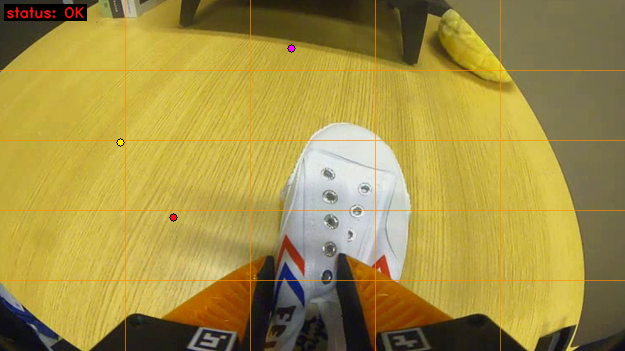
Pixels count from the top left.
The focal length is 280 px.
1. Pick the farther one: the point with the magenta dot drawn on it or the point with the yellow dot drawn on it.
point with the magenta dot drawn on it
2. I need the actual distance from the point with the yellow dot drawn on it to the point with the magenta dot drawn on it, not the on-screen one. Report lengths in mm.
205
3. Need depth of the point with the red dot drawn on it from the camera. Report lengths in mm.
162
